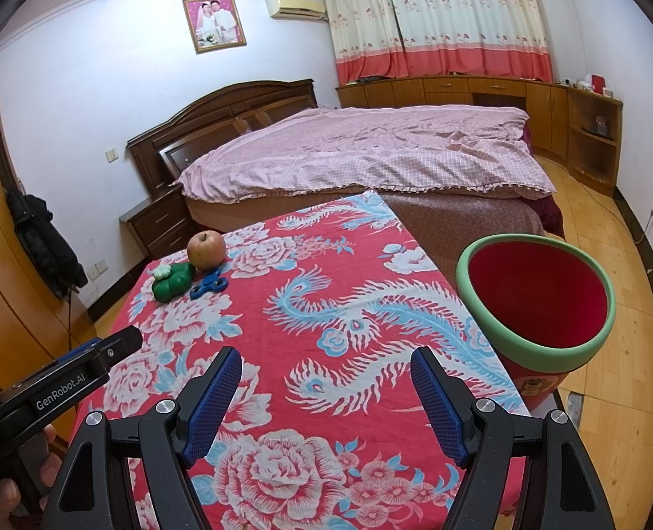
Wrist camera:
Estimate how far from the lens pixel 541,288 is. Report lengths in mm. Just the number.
365
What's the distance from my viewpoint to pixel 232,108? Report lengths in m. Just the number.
2.027
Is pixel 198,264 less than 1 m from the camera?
yes
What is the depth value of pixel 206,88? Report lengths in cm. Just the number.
181.3
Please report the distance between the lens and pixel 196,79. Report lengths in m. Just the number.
1.713
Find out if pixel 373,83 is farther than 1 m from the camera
yes
